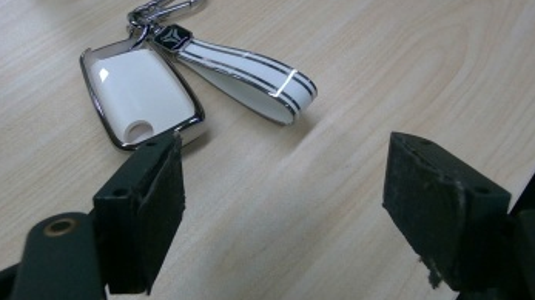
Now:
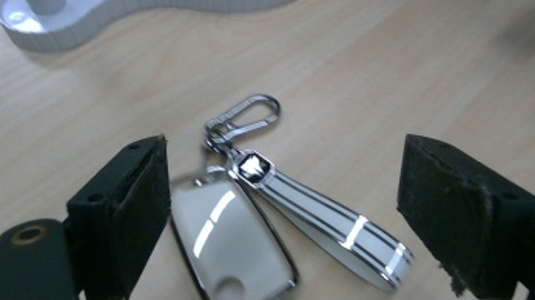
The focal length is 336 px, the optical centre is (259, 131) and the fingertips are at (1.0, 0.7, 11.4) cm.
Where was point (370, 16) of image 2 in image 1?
out of view
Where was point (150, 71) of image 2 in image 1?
out of view
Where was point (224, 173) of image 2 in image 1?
[143, 43]
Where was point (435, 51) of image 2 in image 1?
out of view
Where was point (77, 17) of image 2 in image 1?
out of view
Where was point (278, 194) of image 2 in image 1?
[193, 55]
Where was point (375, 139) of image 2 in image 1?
[301, 10]
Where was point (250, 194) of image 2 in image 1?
[166, 57]
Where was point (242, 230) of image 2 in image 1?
[154, 81]
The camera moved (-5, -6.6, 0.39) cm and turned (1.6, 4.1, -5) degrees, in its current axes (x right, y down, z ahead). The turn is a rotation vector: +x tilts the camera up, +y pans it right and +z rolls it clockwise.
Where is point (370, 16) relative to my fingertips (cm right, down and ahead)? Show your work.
In image 1: out of view, so can't triangulate
Estimated depth ≈ 24.4 cm
Right of the camera = (x - centre x) × depth / focal length = (370 - 259) × 24.4 / 336 = 8.1 cm
Down from the camera = (y - centre y) × depth / focal length = (16 - 131) × 24.4 / 336 = -8.4 cm
From the fingertips = (right, down, depth) - fingertips = (8.1, -8.4, 24.4) - (1.0, 0.7, 11.4) = (7.1, -9.1, 13.0) cm
Between the fingers? no
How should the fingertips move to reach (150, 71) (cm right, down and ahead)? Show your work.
In image 1: out of view, so can't triangulate
Estimated depth ≈ 20.3 cm
Right of the camera = (x - centre x) × depth / focal length = (150 - 259) × 20.3 / 336 = -6.6 cm
Down from the camera = (y - centre y) × depth / focal length = (71 - 131) × 20.3 / 336 = -3.6 cm
From the fingertips = (right, down, depth) - fingertips = (-6.6, -3.6, 20.3) - (1.0, 0.7, 11.4) = (-7.6, -4.3, 8.9) cm
Between the fingers? no
